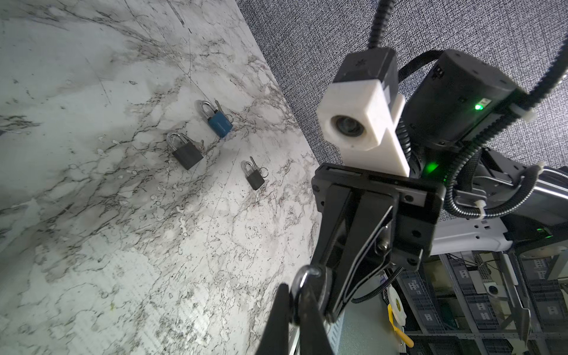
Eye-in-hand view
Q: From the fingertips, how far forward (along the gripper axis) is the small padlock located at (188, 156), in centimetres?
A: Around 20.2 cm
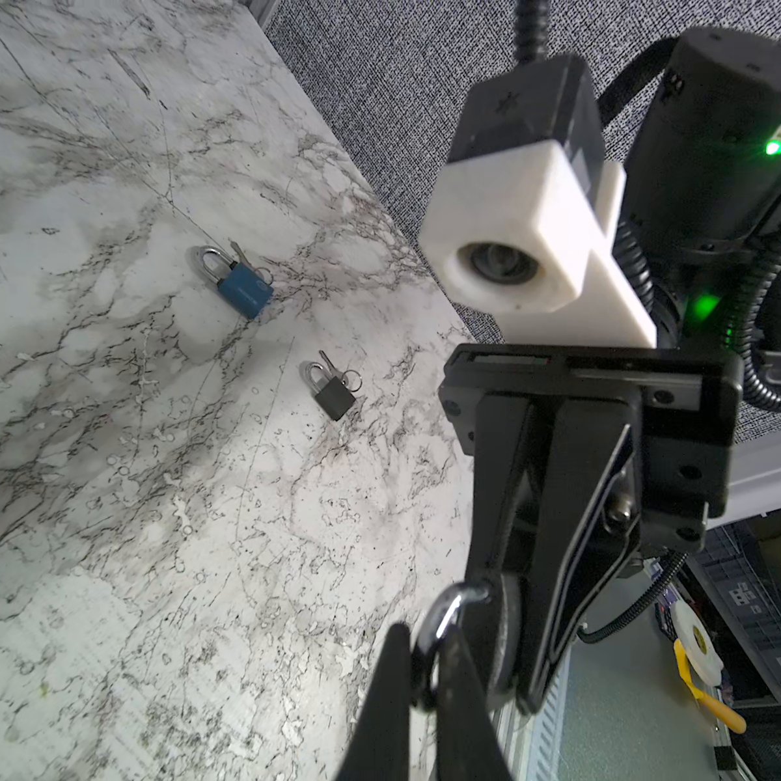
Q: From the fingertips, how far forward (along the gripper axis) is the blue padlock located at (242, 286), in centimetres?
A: Around 29.7 cm
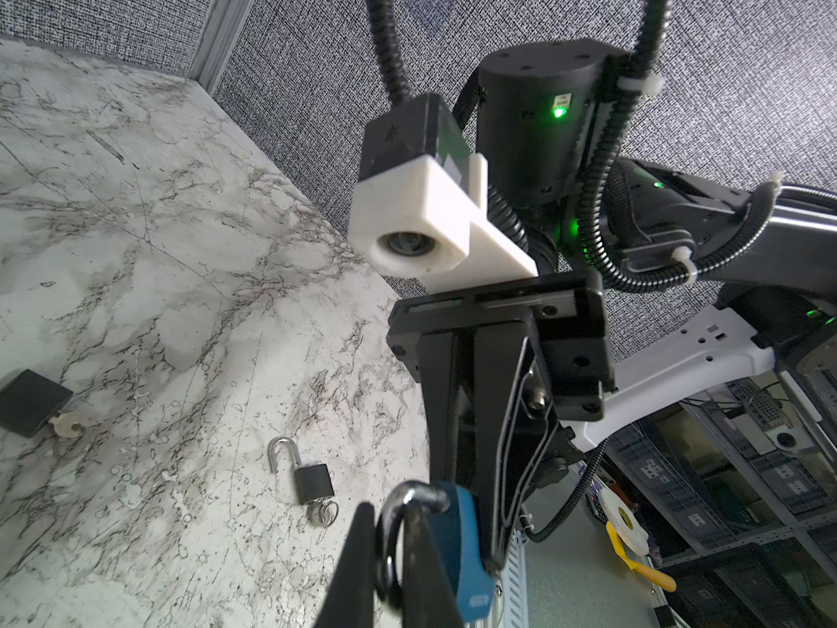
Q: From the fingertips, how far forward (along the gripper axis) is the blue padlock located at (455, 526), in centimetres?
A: Around 1.6 cm
